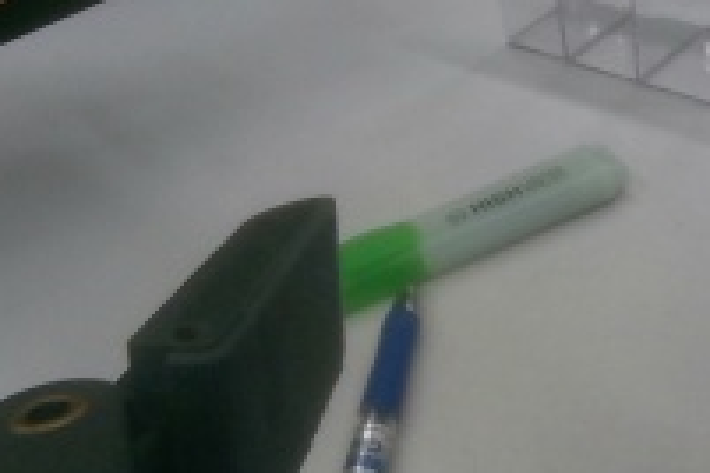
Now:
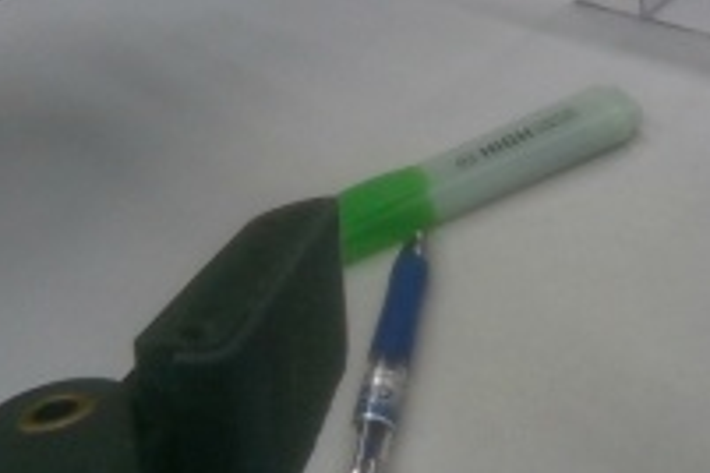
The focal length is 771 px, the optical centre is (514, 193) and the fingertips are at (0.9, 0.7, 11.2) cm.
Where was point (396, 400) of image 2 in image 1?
[386, 454]
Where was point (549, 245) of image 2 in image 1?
[535, 300]
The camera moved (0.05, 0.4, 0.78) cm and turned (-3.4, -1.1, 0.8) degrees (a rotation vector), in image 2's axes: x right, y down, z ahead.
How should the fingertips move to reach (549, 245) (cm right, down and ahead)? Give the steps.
In image 1: (535, 300)
Lens distortion: small
Without the rotation = (535, 300) rotated by (3.4, 1.1, -0.8) degrees = (551, 253)
Parallax in y = 253 - 245 = 8 px, too small to triangulate
Estimated depth ≈ 24.6 cm
Right of the camera = (x - centre x) * depth / focal length = (549 - 514) * 24.6 / 771 = 1.1 cm
Down from the camera = (y - centre y) * depth / focal length = (245 - 193) * 24.6 / 771 = 1.7 cm
From the fingertips = (right, down, depth) - fingertips = (1.1, 1.7, 24.6) - (0.9, 0.7, 11.2) = (0.2, 1.0, 13.4) cm
Between the fingers? no
